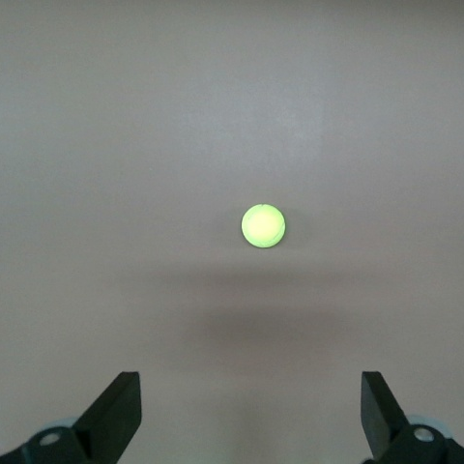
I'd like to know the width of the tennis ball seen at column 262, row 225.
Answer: approx. 66 mm
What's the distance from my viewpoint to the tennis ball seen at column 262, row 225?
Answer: approx. 553 mm
